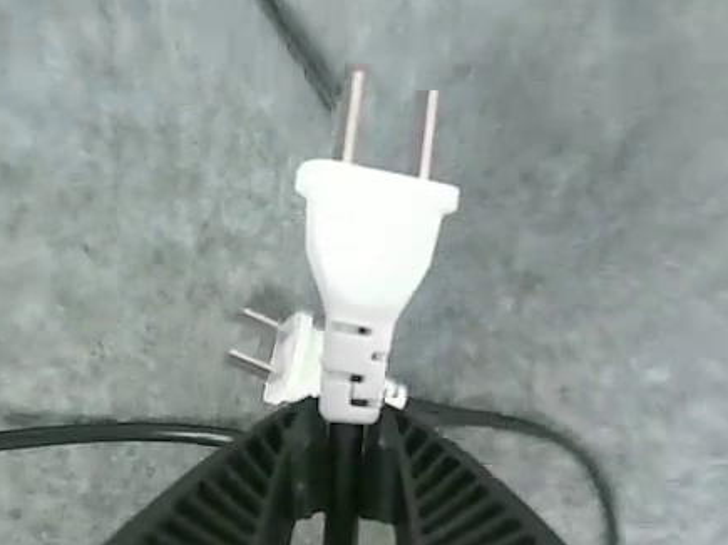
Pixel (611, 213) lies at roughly 23 cm from the camera.
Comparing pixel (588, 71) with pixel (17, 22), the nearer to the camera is pixel (17, 22).
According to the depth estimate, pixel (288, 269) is 21 cm from the camera.
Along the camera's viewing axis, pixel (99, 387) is 20 cm out.
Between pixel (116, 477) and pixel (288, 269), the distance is 7 cm.
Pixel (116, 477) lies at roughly 21 cm from the camera.
